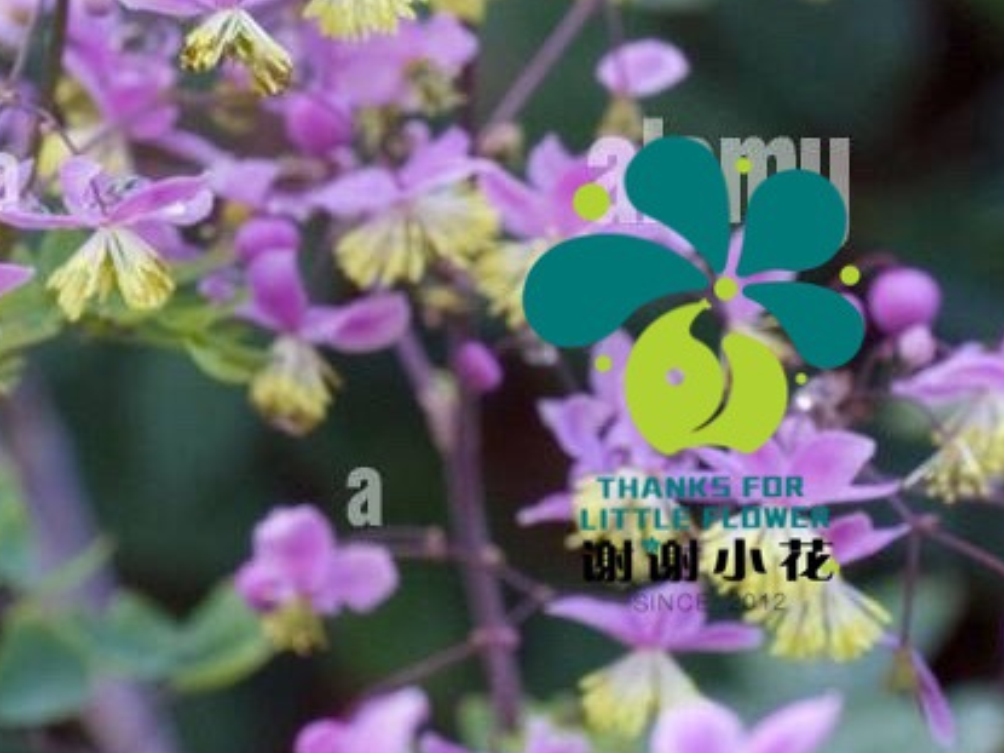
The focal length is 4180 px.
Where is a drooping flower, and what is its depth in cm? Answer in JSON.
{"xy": [112, 236], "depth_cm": 28.5}
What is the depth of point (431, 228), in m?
0.308
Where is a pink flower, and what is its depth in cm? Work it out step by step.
Position in the image: (310, 575)
Endpoints: (238, 570), (395, 582)
Apparent size = √((395 - 238)² + (582 - 570)²) = 157 px
Real size ≈ 1.2 cm
Distance from the camera = focal length × real size / apparent size = 4180 × 1.2 / 157 = 31.9 cm
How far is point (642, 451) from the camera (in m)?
0.302
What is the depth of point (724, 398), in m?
0.304
